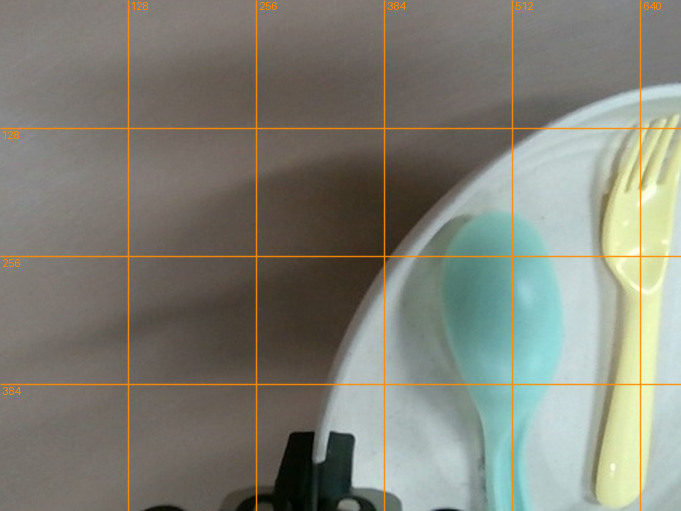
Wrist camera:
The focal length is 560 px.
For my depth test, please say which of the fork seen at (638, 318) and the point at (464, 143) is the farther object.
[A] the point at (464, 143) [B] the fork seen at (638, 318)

A

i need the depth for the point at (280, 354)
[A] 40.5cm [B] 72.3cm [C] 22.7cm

C

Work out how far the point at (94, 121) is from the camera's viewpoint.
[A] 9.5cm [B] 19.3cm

B

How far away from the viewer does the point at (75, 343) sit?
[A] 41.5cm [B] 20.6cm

B

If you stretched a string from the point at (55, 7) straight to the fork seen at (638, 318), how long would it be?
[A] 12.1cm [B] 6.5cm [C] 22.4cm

C

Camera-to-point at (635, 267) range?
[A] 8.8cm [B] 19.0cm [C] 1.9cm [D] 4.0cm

B

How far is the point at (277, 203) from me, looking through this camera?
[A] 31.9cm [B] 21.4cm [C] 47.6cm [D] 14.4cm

B

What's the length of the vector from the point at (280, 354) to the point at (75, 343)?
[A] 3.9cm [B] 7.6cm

B

